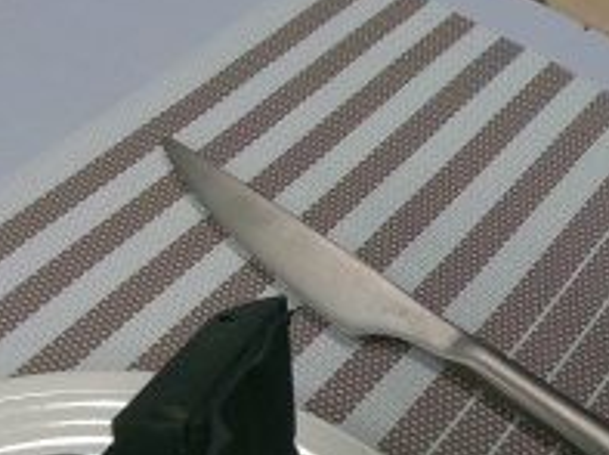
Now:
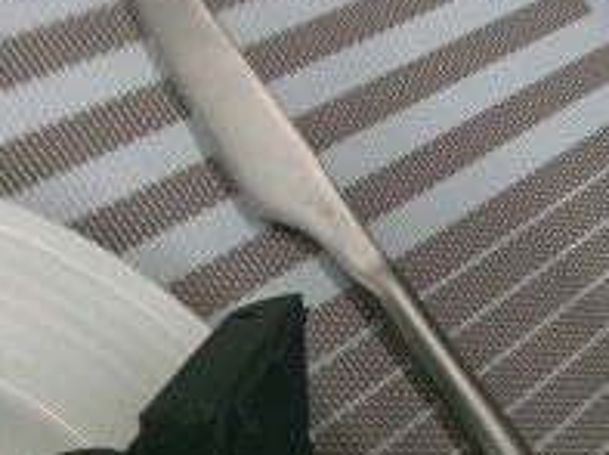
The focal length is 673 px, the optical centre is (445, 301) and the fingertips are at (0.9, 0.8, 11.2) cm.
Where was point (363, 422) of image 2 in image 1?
out of view
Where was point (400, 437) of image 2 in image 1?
out of view
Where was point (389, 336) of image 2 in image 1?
[492, 399]
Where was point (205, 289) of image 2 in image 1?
[324, 409]
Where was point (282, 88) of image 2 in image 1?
[339, 233]
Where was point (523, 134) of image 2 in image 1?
[552, 192]
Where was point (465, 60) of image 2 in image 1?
[480, 155]
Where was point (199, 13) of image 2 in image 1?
[259, 204]
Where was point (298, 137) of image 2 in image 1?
[361, 264]
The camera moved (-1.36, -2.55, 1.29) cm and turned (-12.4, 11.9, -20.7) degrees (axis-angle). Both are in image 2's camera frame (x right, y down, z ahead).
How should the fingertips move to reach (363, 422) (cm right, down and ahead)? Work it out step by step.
Same point in image 1: out of view, so can't triangulate
Estimated depth ≈ 16.3 cm
Right of the camera = (x - centre x) × depth / focal length = (363 - 445) × 16.3 / 673 = -2.0 cm
Down from the camera = (y - centre y) × depth / focal length = (422 - 301) × 16.3 / 673 = 2.9 cm
Offset = (right, down, depth) - fingertips = (-2.0, 2.9, 16.3) - (0.9, 0.8, 11.2) = (-2.9, 2.1, 5.1) cm
Between the fingers? no
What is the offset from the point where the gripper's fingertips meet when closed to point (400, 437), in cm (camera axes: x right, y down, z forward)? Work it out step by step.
Same point in image 1: out of view, so can't triangulate
Estimated depth ≈ 16.5 cm
Right of the camera = (x - centre x) × depth / focal length = (400 - 445) × 16.5 / 673 = -1.1 cm
Down from the camera = (y - centre y) × depth / focal length = (437 - 301) × 16.5 / 673 = 3.3 cm
Offset = (right, down, depth) - fingertips = (-1.1, 3.3, 16.5) - (0.9, 0.8, 11.2) = (-2.0, 2.5, 5.3) cm
Between the fingers? no
